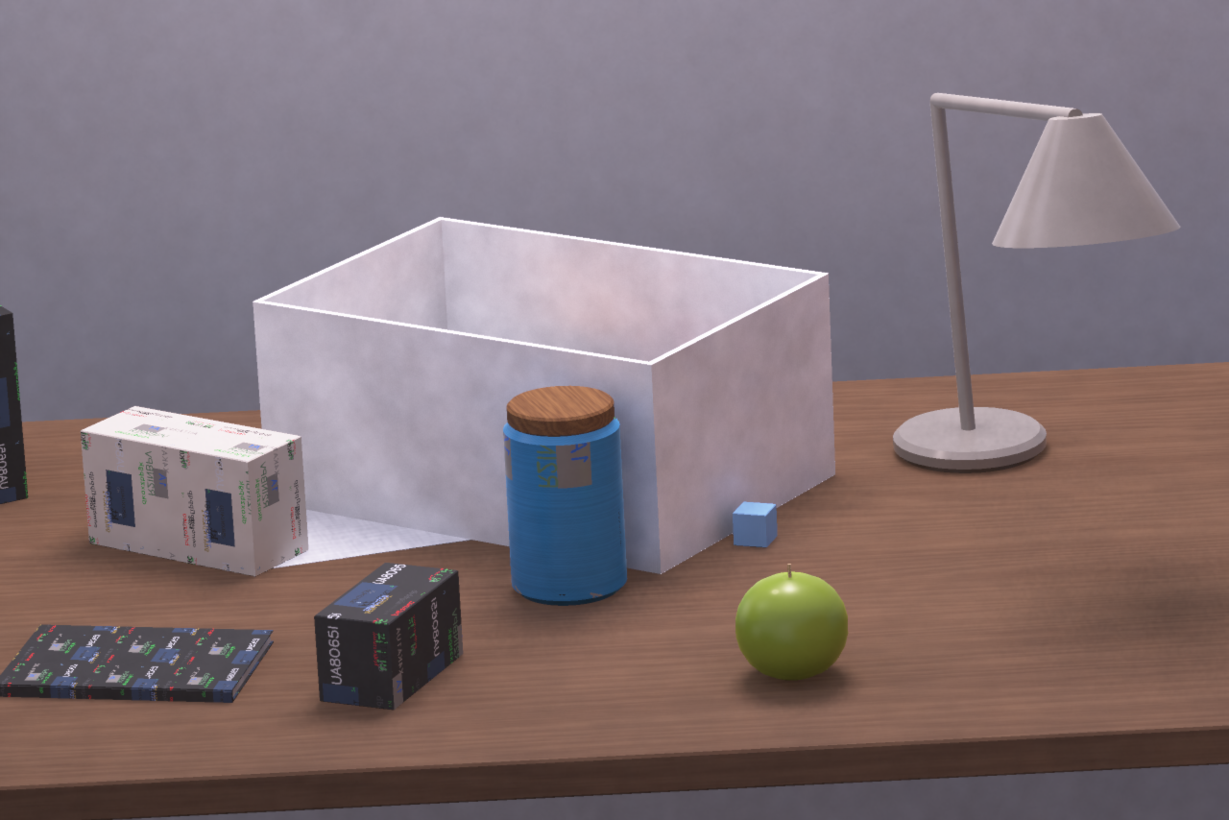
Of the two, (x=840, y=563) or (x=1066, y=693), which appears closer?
(x=1066, y=693)

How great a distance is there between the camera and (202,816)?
5104mm

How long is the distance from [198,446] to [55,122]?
646 mm

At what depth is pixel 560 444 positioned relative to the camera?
4189 millimetres

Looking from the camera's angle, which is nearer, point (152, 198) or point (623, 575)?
point (623, 575)

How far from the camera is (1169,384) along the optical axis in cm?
467.6

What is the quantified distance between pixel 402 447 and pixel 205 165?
0.599 metres

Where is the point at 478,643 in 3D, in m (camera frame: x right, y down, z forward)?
(-0.102, 0.175, 4.166)

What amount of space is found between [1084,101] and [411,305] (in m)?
0.677

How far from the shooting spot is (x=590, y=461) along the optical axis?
4199 mm

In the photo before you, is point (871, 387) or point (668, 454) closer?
point (668, 454)

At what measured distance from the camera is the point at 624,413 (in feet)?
13.994

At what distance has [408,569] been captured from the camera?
13.549 feet

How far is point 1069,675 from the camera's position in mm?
4049

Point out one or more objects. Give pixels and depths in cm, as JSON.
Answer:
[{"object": "box", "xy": [195, 491], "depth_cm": 433.7}]

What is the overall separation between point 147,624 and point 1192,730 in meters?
0.825

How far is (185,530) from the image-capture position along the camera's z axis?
435.4cm

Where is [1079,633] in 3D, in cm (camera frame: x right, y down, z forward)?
(34.6, 16.6, 412.9)
